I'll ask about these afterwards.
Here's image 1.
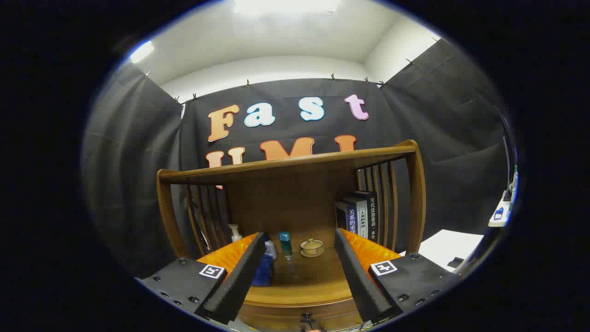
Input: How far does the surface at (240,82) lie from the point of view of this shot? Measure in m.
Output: Roughly 1.14 m.
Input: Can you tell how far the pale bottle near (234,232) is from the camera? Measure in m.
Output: Roughly 0.49 m.
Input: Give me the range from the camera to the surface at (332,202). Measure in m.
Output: Roughly 0.59 m.
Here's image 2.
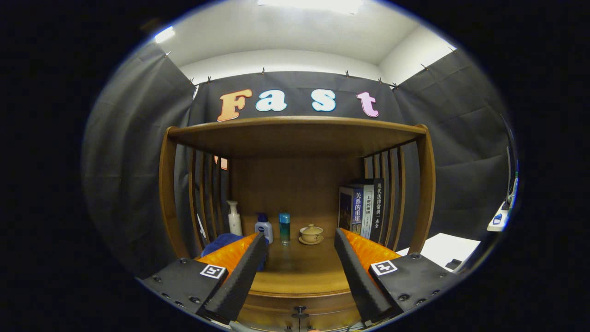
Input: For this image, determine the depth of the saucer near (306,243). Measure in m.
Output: Roughly 0.49 m.
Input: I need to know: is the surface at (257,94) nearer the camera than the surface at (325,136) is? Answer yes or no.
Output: No.
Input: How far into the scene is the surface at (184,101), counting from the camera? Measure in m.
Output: Roughly 0.84 m.
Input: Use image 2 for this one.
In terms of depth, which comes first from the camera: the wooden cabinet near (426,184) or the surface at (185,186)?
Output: The wooden cabinet near (426,184).
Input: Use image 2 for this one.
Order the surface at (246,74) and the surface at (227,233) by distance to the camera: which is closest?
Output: The surface at (227,233).
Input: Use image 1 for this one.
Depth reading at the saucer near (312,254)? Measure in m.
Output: Roughly 0.49 m.
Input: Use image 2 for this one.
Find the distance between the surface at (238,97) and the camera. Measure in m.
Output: Roughly 0.98 m.
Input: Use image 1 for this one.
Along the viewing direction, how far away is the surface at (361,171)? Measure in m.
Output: Roughly 0.57 m.
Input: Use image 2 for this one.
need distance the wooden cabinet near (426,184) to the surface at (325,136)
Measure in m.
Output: Roughly 0.25 m.
